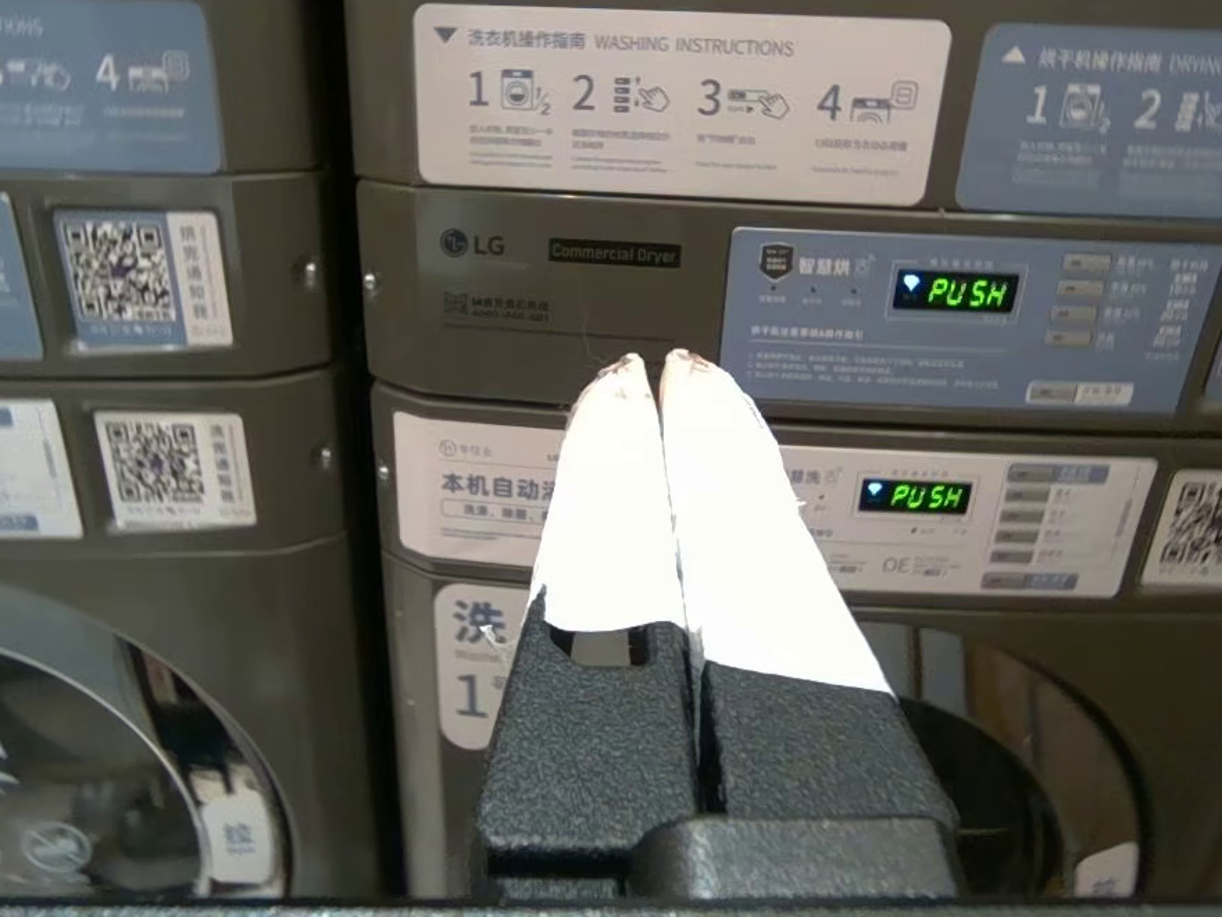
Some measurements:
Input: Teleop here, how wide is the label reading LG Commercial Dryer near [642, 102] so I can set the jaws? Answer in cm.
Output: From the image, the width of the label reading LG Commercial Dryer near [642, 102] is estimated at 9.3cm.
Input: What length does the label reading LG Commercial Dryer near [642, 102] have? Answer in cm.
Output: Taking its longest dimension, the label reading LG Commercial Dryer near [642, 102] measures about 28.3cm.
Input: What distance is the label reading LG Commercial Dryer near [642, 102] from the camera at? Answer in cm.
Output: The label reading LG Commercial Dryer near [642, 102] lies at roughly 49.0cm from the camera.
